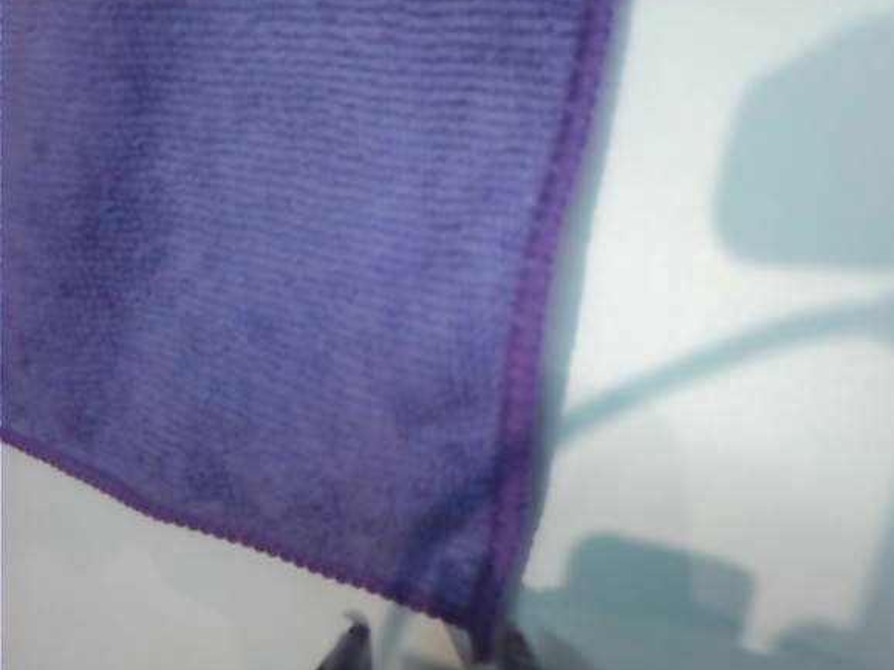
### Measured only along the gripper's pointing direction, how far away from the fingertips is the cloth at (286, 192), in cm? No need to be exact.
6 centimeters

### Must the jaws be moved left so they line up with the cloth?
Yes

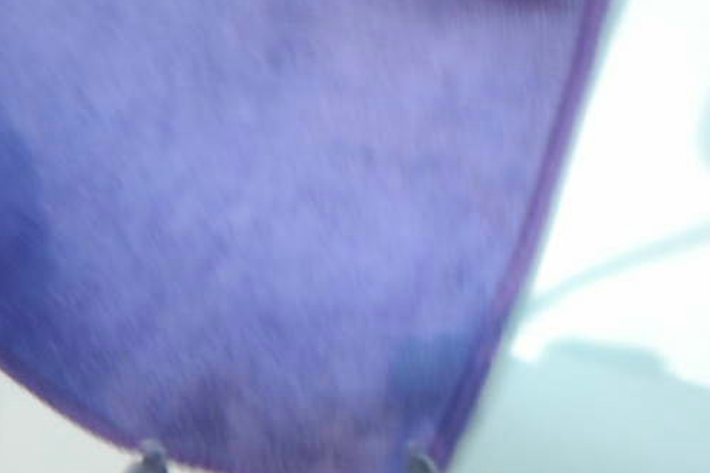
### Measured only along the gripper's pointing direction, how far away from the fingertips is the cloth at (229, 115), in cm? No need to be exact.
12 centimeters

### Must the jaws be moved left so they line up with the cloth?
Yes

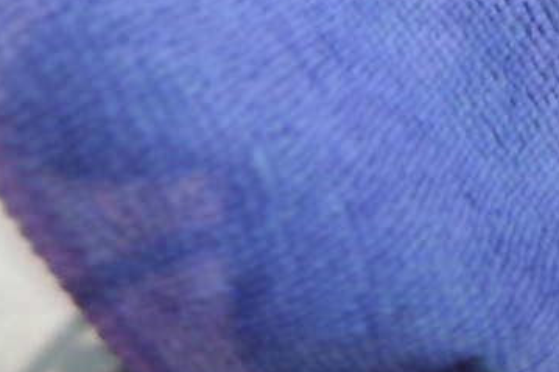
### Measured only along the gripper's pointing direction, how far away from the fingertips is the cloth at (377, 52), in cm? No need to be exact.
4 centimeters

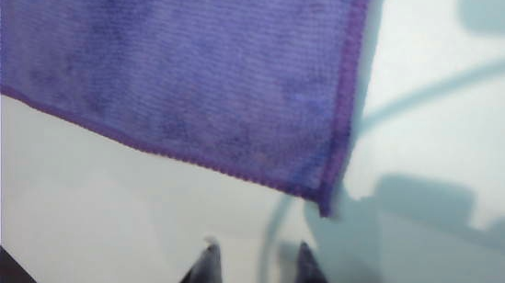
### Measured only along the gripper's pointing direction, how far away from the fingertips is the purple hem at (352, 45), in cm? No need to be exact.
5 centimeters

